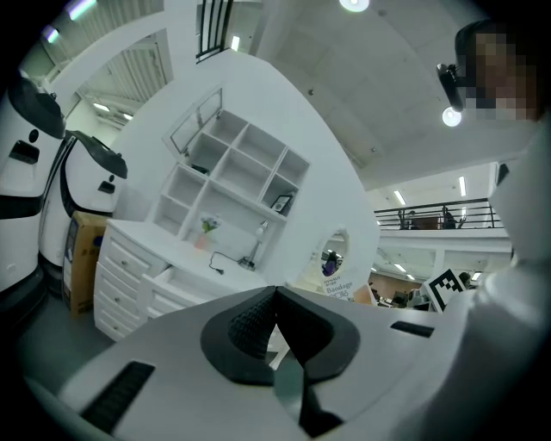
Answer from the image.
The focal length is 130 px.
estimated depth of the point at x=206, y=201	106 cm.
the point at x=174, y=309 camera distance	31 cm.
camera depth of the point at x=362, y=114	307 cm.
